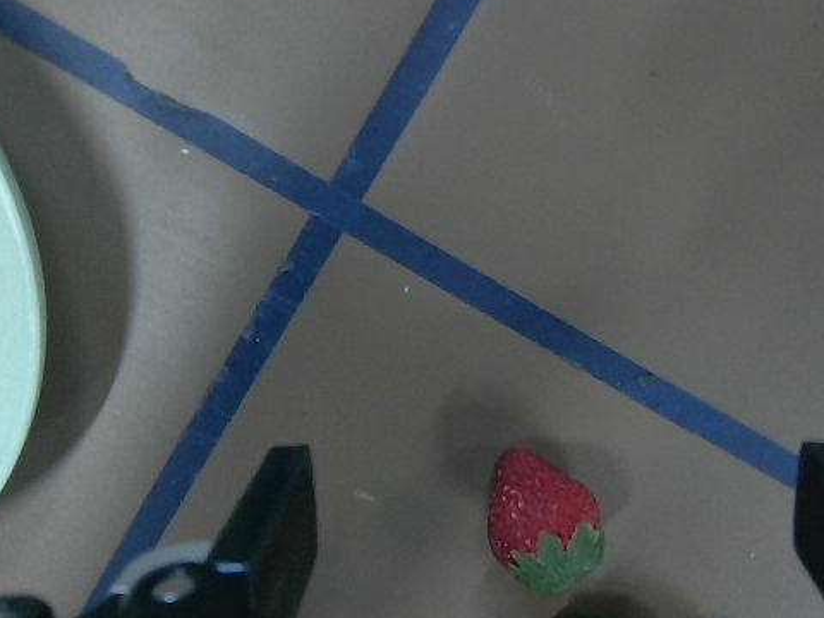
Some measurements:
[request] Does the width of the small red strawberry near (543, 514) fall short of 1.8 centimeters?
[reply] no
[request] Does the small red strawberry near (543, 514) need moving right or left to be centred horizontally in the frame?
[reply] left
